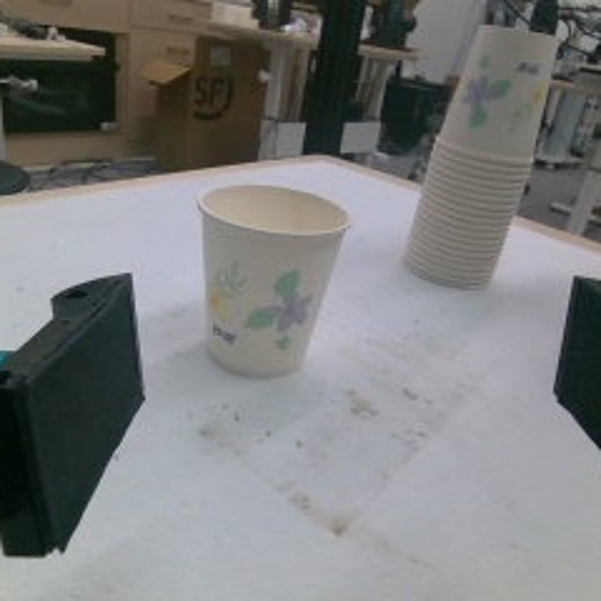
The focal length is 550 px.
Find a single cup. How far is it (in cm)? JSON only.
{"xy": [271, 299], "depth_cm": 24.8}
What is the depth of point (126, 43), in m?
2.541
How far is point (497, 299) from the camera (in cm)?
40.7
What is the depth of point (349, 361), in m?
0.299
